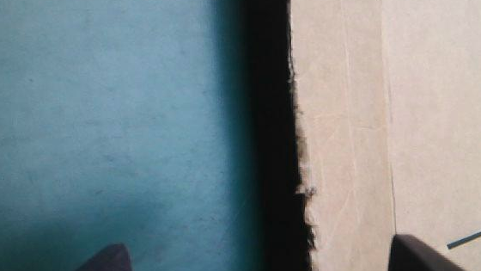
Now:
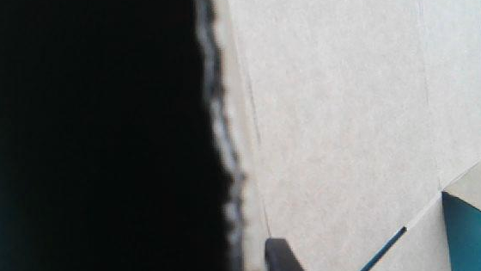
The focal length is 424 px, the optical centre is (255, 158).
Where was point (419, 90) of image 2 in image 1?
out of view
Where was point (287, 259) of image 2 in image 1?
on the gripper
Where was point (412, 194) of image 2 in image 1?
out of view
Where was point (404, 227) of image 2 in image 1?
out of view
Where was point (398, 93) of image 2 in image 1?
out of view
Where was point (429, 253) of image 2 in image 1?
out of view
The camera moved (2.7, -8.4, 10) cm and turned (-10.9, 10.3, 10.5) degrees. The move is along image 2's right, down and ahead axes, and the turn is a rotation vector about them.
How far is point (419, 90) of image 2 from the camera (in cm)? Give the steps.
In image 1: out of view, so can't triangulate
Depth by eye: about 28.5 cm
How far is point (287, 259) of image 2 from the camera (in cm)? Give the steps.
In image 1: it moves with the camera, so can't triangulate
Depth by eye: about 10.1 cm
